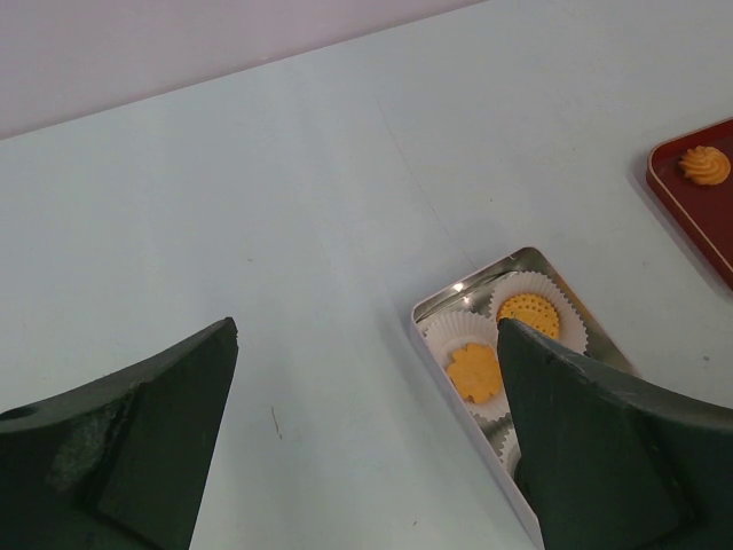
In a mirror-image copy of this photo, is the round dotted orange cookie at column 533, row 309 to the left or right of the orange swirl cookie at column 703, row 165?

right

Scanning sideways across the image, starting from which edge, right or left, would the orange swirl cookie at column 703, row 165 turn up sooner?

right

Should the camera swing left or right to carry the round dotted orange cookie at column 533, row 309 away from the centre of the view?

left

